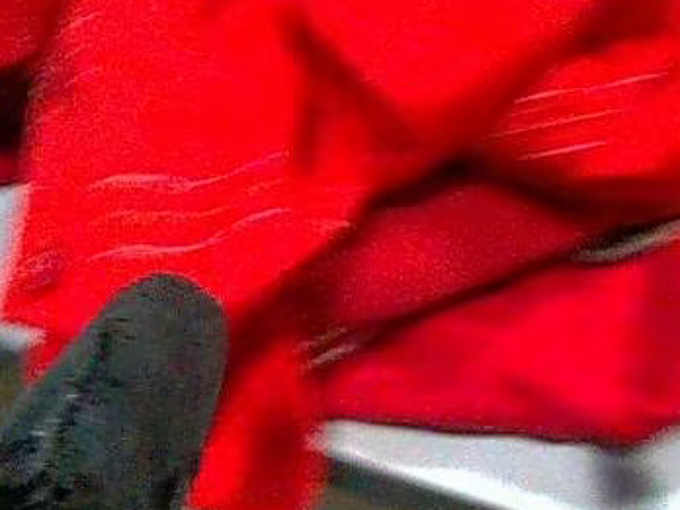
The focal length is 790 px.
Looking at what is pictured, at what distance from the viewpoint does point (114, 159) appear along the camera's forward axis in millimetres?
173

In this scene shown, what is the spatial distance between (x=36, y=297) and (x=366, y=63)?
0.278ft

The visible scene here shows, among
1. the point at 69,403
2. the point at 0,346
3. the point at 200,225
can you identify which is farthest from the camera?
the point at 0,346

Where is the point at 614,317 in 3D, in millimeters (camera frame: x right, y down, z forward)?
(76, 17, 209)

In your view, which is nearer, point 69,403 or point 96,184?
point 69,403

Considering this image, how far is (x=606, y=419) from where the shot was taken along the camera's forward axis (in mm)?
188

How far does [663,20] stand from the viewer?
19.6cm

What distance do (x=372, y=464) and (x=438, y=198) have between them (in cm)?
7.0

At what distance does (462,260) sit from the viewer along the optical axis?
20.2 centimetres

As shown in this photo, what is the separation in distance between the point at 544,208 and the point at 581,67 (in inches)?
1.54

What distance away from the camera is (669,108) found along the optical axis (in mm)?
189

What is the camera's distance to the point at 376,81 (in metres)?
0.170

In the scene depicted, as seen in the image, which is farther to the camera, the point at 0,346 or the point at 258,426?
the point at 0,346

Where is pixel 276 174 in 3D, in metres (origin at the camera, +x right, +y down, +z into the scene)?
(-0.014, -0.018, 0.176)

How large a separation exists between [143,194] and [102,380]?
10.1 centimetres

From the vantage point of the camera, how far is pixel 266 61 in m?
0.189

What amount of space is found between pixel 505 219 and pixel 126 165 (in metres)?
0.095

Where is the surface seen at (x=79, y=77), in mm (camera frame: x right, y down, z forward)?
(-58, -40, 183)

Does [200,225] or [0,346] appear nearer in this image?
[200,225]

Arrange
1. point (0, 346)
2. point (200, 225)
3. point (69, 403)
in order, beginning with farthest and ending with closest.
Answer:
point (0, 346), point (200, 225), point (69, 403)

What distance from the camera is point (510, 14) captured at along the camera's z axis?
0.174m

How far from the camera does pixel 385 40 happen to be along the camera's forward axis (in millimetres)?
176

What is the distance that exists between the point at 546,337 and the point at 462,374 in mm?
27
